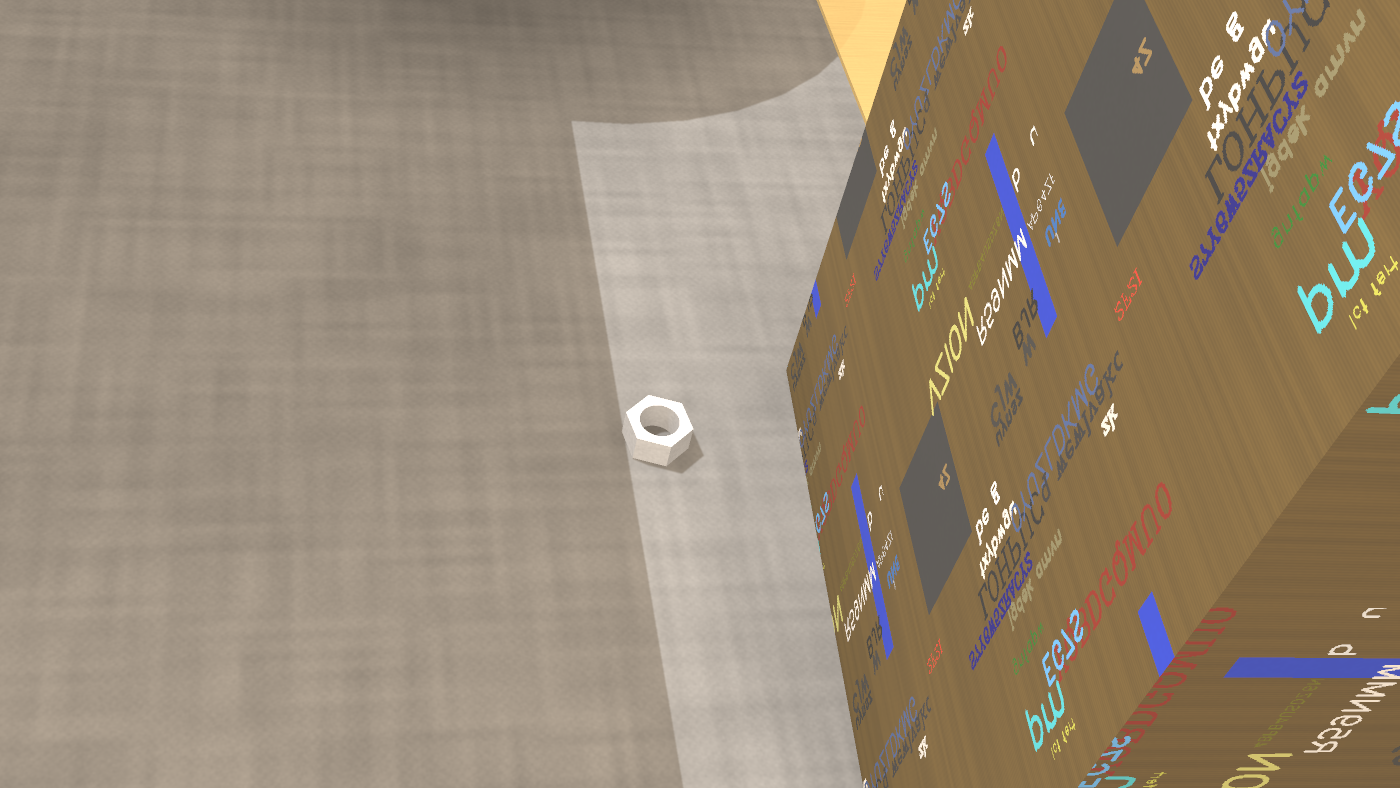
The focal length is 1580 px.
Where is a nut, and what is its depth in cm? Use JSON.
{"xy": [662, 418], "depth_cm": 34.3}
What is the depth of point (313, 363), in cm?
33.9
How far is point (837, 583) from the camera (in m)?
0.316
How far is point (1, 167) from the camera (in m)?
0.361
